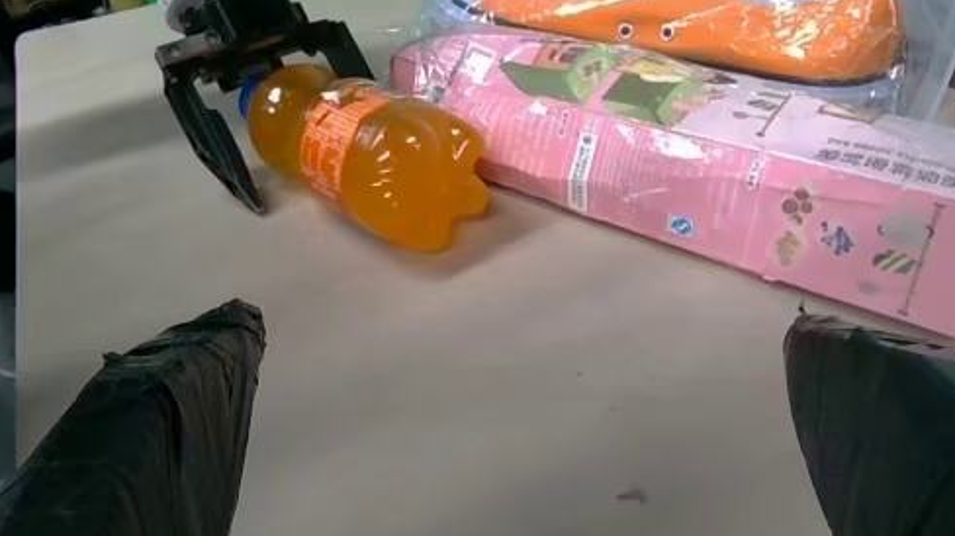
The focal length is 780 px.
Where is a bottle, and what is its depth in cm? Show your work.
Pixel: (380, 153)
Edge pixels: (335, 201), (395, 96)
Size in the image = √((395 − 335)² + (201 − 96)²) = 121 px
Physical size ≈ 5.1 cm
Depth = focal length × physical size / size in the image = 780 × 5.1 / 121 = 32.9 cm
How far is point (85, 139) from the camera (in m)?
0.462
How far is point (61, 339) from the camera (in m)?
0.323
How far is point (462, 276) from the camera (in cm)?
32.4
